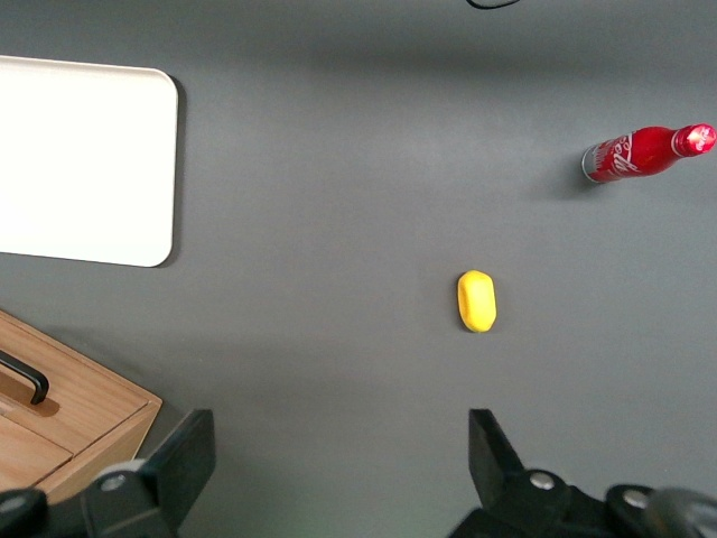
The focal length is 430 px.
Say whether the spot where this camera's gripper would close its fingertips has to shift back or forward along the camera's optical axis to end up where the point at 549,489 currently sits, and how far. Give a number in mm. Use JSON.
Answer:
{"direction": "back", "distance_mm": 64}

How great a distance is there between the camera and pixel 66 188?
1.936ft

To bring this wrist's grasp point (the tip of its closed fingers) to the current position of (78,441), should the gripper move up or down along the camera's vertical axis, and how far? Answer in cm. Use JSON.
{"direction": "down", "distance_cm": 12.8}

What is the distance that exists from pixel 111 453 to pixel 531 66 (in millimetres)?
695

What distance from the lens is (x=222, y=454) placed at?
627 millimetres

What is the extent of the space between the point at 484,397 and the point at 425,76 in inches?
17.47

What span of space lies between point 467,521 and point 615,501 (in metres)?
0.036

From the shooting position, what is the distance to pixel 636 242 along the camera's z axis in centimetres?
57.7

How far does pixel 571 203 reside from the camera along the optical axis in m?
0.575

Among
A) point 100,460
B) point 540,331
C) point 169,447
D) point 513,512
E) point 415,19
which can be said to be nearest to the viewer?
point 513,512

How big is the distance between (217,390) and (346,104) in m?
0.436

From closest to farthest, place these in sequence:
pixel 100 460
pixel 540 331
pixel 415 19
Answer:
pixel 100 460 → pixel 415 19 → pixel 540 331

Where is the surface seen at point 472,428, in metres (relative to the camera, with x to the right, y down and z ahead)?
(0.033, 0.048, 0.131)

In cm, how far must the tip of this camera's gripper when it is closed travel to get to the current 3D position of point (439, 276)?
45.2

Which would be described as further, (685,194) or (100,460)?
(685,194)

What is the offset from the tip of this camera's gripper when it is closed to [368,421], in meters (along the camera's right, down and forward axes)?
(0.016, 0.164, 0.460)

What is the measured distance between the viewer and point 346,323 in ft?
1.971

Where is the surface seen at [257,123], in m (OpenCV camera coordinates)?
(-0.142, -0.195, 0.576)

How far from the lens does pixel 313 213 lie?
587 mm

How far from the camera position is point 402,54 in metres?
0.561

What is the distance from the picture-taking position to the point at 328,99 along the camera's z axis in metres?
0.570

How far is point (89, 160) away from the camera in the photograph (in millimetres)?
585

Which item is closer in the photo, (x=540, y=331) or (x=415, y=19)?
(x=415, y=19)

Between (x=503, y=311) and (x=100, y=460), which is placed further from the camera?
(x=503, y=311)

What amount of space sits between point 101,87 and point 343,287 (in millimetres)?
422

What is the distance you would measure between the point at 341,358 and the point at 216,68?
42.5cm

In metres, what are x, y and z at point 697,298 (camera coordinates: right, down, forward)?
(0.455, 0.040, 0.583)
